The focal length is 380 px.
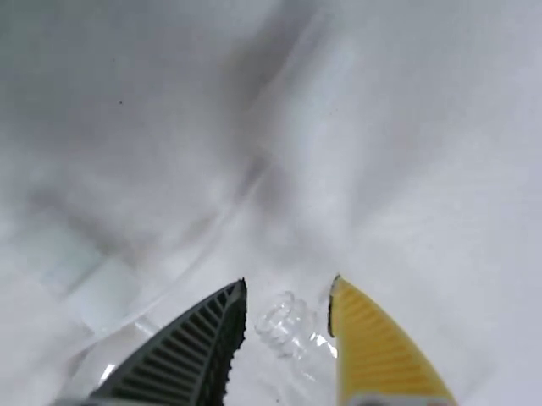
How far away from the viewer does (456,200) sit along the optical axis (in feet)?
0.480

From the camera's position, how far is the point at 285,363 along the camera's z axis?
168 millimetres

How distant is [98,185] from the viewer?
0.123 metres

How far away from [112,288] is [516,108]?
0.157 metres

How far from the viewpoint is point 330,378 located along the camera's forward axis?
177mm

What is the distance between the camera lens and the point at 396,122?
0.426 ft

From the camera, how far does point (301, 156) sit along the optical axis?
0.424 feet

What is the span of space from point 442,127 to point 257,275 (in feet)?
0.280

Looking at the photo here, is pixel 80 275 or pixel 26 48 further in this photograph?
pixel 80 275

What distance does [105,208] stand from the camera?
0.127 metres

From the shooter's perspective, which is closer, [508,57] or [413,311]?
[508,57]

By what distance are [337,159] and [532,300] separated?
0.120m

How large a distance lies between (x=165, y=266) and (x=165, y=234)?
1.3cm

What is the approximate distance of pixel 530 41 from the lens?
12.4cm

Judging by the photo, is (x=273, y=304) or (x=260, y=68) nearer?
(x=260, y=68)

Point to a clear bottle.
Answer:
(286, 326)

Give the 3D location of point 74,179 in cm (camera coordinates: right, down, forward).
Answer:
(-6.2, -0.8, 12.1)

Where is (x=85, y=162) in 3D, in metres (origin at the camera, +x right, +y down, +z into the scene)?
(-0.057, -0.013, 0.120)
